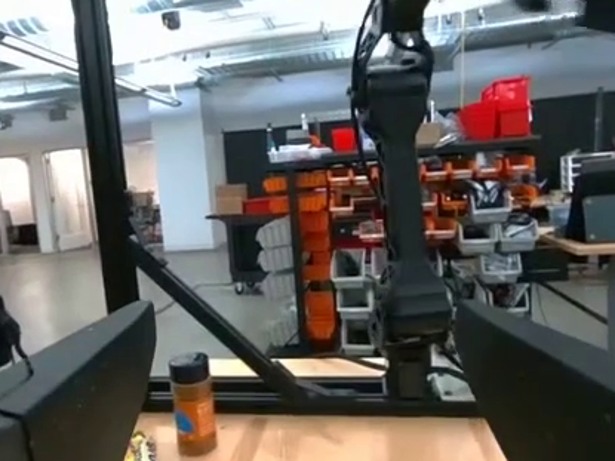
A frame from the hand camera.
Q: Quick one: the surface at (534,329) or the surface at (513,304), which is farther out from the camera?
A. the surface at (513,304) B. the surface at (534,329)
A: A
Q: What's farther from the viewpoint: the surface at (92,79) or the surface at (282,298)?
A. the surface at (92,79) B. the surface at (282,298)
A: B
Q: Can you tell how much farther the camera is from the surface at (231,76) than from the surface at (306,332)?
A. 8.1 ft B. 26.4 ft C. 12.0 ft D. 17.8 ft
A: A
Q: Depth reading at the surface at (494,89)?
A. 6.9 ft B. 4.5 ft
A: A
